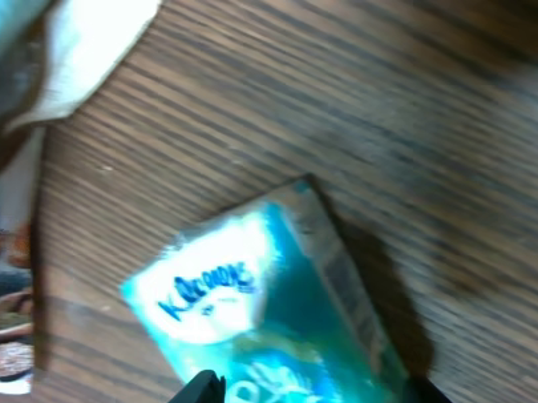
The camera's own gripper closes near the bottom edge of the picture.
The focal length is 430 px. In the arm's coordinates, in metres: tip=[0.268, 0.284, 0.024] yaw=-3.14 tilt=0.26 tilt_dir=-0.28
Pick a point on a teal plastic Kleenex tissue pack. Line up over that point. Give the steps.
Teal plastic Kleenex tissue pack: pixel (250, 303)
Spot straight below the gripper: (333, 369)
Offset right in the picture: about -0.020 m
Offset up in the picture: about 0.016 m
Picture right, in the arm's axes = (cos(yaw), sin(yaw)) = (cos(-3.14), sin(-3.14)) = (-1.000, -0.002)
Picture up, in the arm's axes = (-sin(yaw), cos(yaw)) = (0.002, -1.000)
Move = offset right * picture right + offset up * picture up = -0.020 * (-1.000, -0.002) + 0.016 * (0.002, -1.000) = (0.020, -0.016) m
Target = tip + move = (0.268, 0.284) + (0.020, -0.016) = (0.288, 0.268) m
Length of the move = sqrt(0.020^2 + (-0.016)^2) = 0.026 m
Lined up before the move (within 0.02 m)? 0.026 >= 0.02, so no
